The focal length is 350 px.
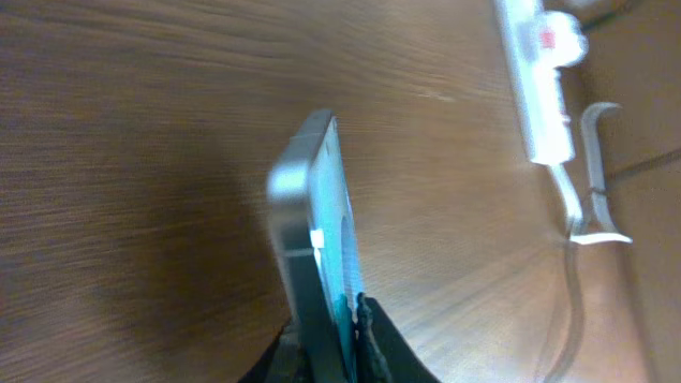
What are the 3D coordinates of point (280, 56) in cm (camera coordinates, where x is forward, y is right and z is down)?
(16.8, -2.9, -6.5)

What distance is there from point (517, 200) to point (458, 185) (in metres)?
0.111

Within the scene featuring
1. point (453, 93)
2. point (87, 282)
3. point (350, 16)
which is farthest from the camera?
point (453, 93)

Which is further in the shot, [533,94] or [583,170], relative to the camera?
[583,170]

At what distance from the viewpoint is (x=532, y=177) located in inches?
14.68

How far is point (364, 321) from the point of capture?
78 millimetres

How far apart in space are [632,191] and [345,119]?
29.47 inches

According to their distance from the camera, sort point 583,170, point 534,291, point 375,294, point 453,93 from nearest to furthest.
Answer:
point 375,294 → point 453,93 → point 534,291 → point 583,170

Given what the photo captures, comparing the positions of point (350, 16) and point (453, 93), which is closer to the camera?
point (350, 16)

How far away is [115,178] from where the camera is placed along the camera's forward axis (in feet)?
0.370

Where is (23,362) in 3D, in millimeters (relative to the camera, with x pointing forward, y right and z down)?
(92, -84, 45)

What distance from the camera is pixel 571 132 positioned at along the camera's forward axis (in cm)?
51.6

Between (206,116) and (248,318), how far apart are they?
81 millimetres

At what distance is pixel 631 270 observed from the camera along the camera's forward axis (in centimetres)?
66.6

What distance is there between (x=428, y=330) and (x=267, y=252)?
12.0cm

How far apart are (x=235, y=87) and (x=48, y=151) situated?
0.229 feet

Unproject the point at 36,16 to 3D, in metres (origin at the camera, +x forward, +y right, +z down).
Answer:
(0.106, -0.093, -0.053)

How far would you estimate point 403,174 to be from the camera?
0.218 meters

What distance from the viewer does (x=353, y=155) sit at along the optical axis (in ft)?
0.622

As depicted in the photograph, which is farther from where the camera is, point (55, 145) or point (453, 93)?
point (453, 93)

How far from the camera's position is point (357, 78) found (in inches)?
8.01

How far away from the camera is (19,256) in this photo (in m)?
0.095
